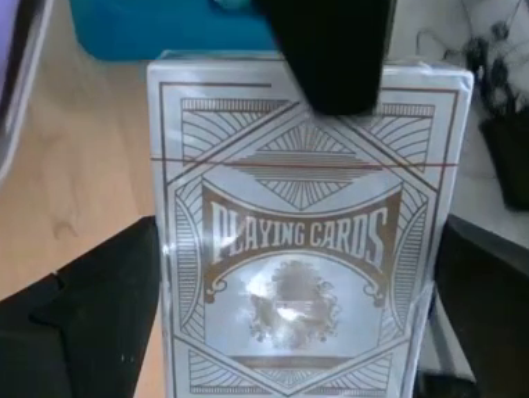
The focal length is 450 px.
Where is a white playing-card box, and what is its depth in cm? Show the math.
Position in the image: (299, 237)
Opposite edges: (161, 231), (441, 231)
Size in pixels = 441 - 161 = 280 px
Real size ≈ 6.1 cm
Distance from the camera = focal length × real size / size in pixels = 450 × 6.1 / 280 = 9.8 cm
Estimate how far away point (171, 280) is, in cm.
10.1
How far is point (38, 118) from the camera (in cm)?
24.8
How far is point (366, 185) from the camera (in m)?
0.09
